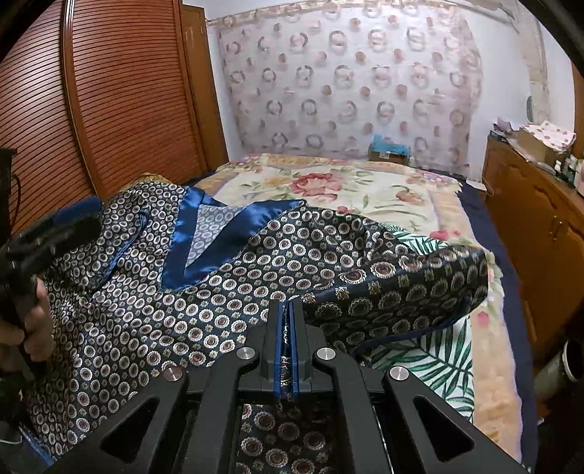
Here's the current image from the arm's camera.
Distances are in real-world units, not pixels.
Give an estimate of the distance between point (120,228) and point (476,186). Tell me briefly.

Around 2195 mm, point to point.

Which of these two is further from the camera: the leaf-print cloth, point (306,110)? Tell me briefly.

Point (306,110) is further away.

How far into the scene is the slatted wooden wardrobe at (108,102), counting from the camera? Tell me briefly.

Its depth is about 647 mm.

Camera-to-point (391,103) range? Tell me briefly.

I'd estimate 1558 mm.

